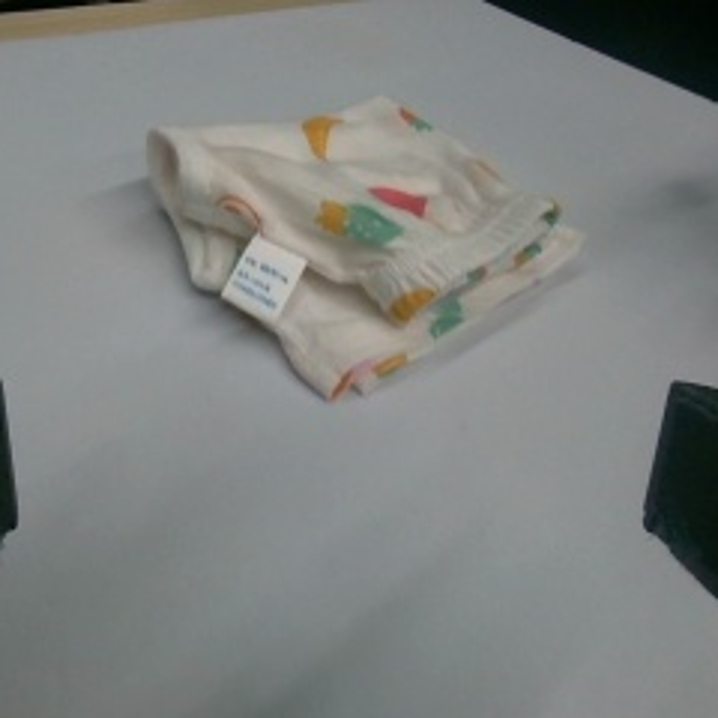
Q1. How far does the camera sit from the small white label located at [261, 279] in centimetres?
A1. 22 cm.

Q2. For my lab report, what is the width of the small white label located at [261, 279] in centimetres?
A2. 2 cm.

